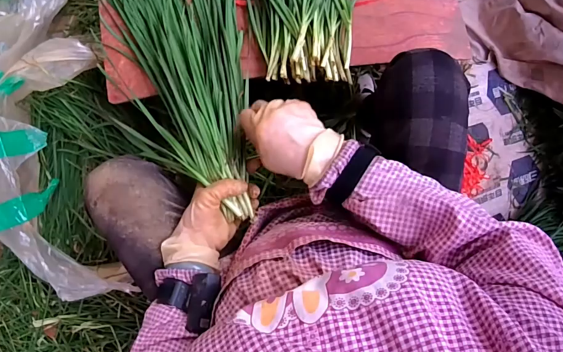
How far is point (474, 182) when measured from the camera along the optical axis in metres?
0.874

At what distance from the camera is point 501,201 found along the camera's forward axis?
901 millimetres

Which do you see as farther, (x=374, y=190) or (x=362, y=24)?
(x=362, y=24)

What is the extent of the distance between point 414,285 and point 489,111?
2.663ft

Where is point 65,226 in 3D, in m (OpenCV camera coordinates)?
(-0.499, 0.118, 0.775)

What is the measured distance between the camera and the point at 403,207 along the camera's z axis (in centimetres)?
37.8

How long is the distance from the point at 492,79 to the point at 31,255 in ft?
3.784

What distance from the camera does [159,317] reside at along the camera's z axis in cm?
41.4

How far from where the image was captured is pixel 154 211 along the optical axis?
0.479 meters

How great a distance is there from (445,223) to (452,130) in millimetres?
120

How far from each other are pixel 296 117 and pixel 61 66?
511mm

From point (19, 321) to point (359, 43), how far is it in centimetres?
93.2

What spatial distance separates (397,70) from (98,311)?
0.742 meters

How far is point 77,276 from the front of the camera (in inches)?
24.60

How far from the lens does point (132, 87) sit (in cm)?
54.3

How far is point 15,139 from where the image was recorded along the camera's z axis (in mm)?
599

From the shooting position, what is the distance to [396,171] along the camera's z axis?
40.9cm

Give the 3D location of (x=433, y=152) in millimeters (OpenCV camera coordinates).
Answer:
(183, -28, 424)

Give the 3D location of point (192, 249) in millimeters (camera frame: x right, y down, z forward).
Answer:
(-111, 93, 463)
